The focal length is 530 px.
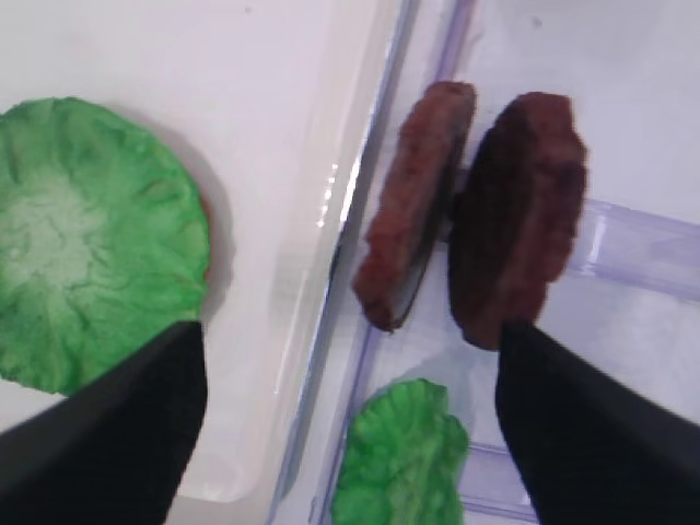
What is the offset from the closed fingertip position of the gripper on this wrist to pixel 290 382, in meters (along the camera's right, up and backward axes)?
(-0.030, -0.040, -0.134)

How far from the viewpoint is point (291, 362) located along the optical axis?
25.5cm

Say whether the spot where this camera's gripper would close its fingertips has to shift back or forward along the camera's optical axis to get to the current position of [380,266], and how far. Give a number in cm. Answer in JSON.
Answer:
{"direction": "forward", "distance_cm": 3.5}

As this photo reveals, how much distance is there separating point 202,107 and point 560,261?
0.537 feet

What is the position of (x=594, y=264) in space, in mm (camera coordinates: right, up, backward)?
(111, -8, -248)

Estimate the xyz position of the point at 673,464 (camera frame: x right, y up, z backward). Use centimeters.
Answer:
(3.8, -2.6, -6.5)

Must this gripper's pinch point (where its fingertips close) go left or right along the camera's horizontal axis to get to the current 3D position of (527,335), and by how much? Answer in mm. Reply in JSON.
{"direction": "right", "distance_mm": 36}

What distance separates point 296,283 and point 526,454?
0.16 meters

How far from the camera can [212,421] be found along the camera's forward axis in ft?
0.86

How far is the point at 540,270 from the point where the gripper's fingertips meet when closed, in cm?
6.2

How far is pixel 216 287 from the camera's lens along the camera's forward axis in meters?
0.25

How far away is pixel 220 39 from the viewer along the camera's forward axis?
229mm

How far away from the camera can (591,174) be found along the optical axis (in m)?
0.24

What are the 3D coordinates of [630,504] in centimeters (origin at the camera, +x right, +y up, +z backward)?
(3.6, -3.3, -6.9)

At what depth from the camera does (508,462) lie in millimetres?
265

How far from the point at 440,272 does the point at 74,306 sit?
159mm

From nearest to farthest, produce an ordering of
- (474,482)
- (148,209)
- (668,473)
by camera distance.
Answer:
(668,473)
(148,209)
(474,482)

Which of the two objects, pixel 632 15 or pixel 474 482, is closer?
pixel 632 15

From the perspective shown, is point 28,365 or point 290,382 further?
point 290,382

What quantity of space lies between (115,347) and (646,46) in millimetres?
260

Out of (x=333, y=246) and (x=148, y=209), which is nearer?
(x=148, y=209)

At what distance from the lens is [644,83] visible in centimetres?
23.4

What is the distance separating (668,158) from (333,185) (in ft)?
0.49

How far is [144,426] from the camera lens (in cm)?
9.0

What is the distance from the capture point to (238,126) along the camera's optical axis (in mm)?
236

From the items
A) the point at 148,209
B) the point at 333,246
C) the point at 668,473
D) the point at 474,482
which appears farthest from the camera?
the point at 474,482

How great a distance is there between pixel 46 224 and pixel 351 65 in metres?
0.14
